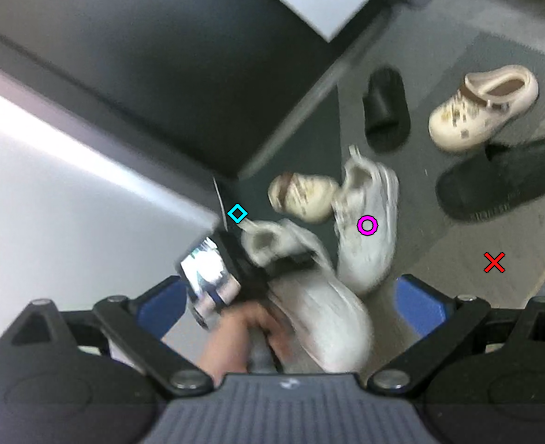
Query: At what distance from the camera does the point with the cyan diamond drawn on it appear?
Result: 45.5 in
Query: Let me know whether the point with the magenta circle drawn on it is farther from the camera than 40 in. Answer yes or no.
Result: no
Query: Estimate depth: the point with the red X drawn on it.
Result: 19.3 in
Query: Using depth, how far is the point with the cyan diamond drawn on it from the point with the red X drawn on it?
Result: 32.7 in
